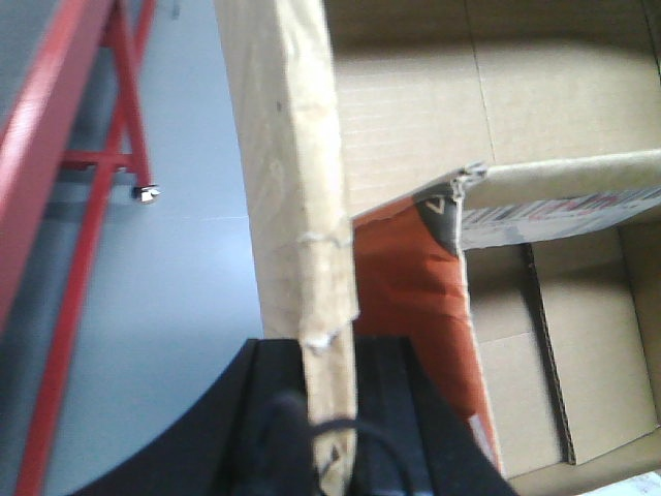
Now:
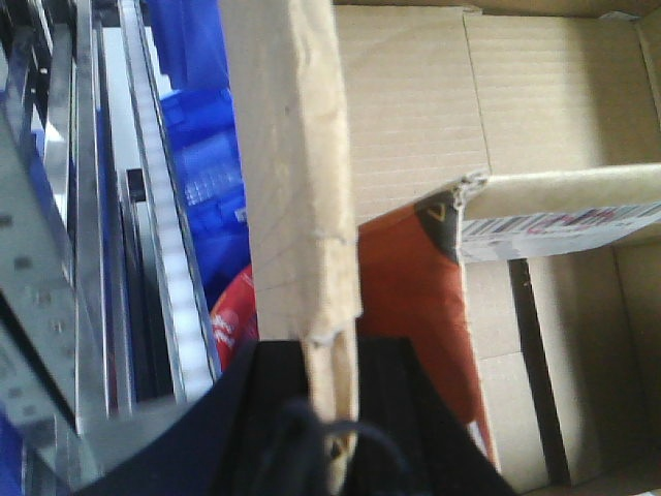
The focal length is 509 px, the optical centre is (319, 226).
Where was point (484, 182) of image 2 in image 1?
[484, 173]
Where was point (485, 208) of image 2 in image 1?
[486, 197]
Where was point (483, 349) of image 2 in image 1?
[486, 334]
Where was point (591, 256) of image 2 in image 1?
[595, 238]
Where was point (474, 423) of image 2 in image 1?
[476, 416]
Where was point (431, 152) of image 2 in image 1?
[432, 136]
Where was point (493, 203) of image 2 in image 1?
[493, 192]
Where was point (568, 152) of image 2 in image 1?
[572, 132]
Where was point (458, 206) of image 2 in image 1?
[456, 197]
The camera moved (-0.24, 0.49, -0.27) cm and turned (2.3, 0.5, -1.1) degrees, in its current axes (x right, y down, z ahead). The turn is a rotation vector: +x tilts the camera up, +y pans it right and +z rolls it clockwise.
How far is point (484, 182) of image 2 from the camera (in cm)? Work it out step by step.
In image 1: (484, 173)
Lens distortion: small
Without the rotation = (484, 173) rotated by (-2.3, -0.5, 1.1) degrees = (479, 197)
Shift in y = 197 − 182 = 15 px
Pixels from centre = 197 − 226 = -29 px
Depth = (focal length × move down − pixels from centre × move ahead) / shift = (509 × 0.49 − (-29) × (-0.27)) / 15 = (249.41 − 7.83) / 15 = 241.58 / 15 = 16.1 cm
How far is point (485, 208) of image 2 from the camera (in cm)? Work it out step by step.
In image 1: (486, 197)
Lens distortion: small
Without the rotation = (486, 197) rotated by (-2.3, -0.5, 1.1) degrees = (481, 221)
Shift in y = 221 − 208 = 13 px
Pixels from centre = 221 − 226 = -5 px
Depth = (focal length × move down − pixels from centre × move ahead) / shift = (509 × 0.49 − (-5) × (-0.27)) / 13 = (249.41 − 1.35) / 13 = 248.06 / 13 = 19.1 cm
